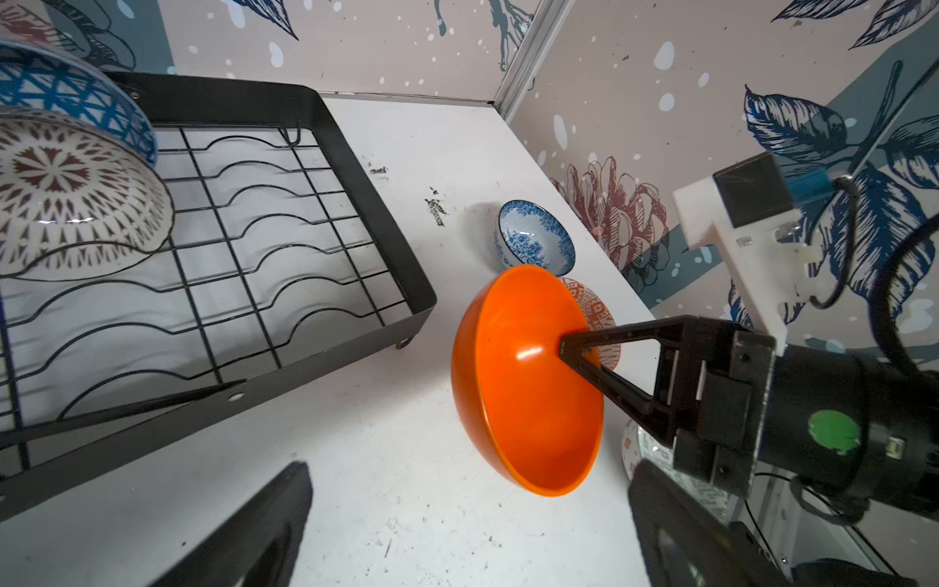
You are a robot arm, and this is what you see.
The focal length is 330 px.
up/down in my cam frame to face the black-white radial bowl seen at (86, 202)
up
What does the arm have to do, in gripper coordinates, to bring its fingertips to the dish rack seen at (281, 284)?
16.1 centimetres left, 4.2 centimetres down and 20.2 centimetres forward
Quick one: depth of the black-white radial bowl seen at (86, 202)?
24.9 centimetres
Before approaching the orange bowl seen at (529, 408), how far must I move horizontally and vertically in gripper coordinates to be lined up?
4.2 centimetres right and 7.3 centimetres down
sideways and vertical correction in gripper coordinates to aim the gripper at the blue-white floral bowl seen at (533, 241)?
10.2 centimetres right and 7.3 centimetres down
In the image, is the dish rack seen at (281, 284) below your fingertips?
no
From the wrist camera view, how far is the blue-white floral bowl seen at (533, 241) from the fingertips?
41.6 centimetres
